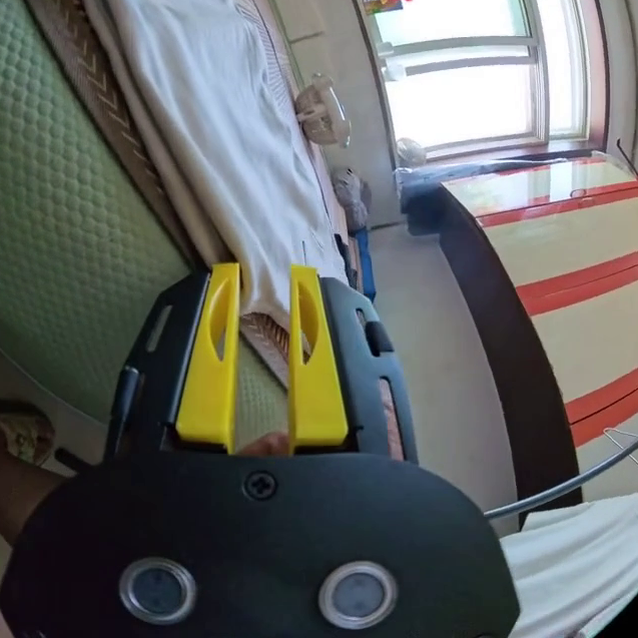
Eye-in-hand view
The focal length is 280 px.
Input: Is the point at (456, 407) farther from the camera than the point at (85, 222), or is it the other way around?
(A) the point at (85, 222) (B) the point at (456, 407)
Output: B
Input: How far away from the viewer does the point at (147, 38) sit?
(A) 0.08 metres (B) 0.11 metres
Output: B
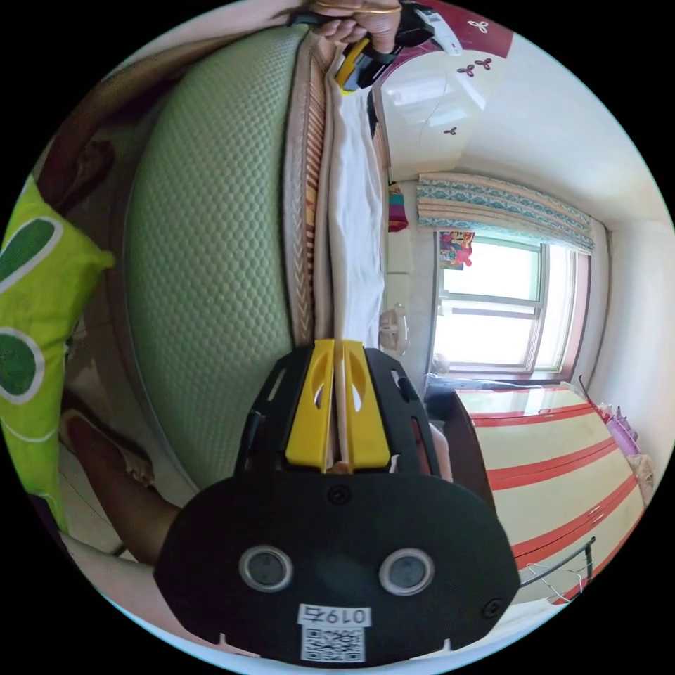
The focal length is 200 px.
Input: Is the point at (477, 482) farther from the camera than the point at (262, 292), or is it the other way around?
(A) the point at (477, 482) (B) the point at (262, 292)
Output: A
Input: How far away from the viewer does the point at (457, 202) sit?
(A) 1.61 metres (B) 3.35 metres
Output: A
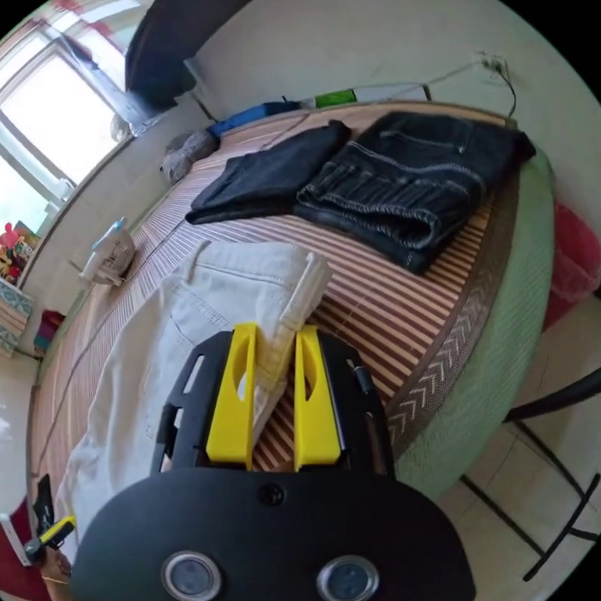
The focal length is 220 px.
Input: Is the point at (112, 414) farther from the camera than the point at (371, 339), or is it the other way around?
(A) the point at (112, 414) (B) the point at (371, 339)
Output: A
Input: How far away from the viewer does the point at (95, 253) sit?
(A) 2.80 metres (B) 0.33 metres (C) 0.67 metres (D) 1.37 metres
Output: C
